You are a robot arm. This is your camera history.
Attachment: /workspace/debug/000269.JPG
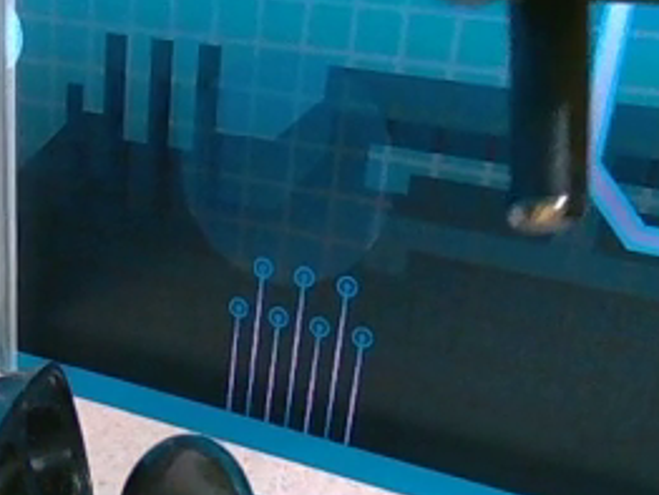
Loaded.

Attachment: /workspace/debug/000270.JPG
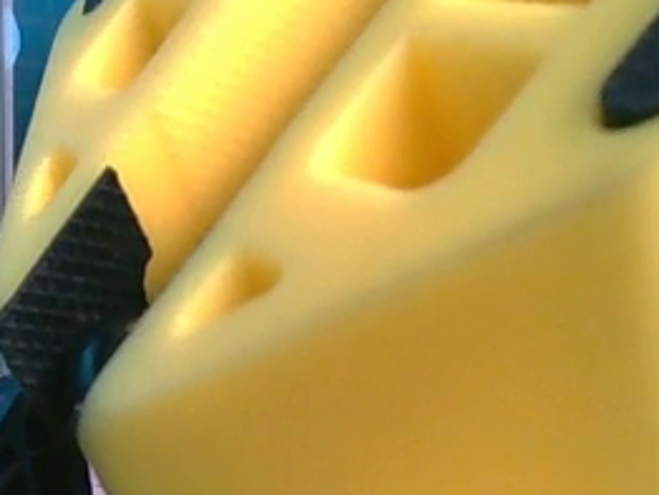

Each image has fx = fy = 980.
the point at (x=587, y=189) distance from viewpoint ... 45 mm
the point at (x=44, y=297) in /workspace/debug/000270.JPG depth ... 71 mm
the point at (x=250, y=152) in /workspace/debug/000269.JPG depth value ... 790 mm
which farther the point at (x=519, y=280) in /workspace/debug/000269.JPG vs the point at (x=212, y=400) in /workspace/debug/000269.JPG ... the point at (x=212, y=400) in /workspace/debug/000269.JPG
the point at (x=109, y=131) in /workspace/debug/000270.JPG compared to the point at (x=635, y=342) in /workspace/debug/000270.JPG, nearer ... the point at (x=635, y=342) in /workspace/debug/000270.JPG
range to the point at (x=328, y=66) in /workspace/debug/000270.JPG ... 81 mm
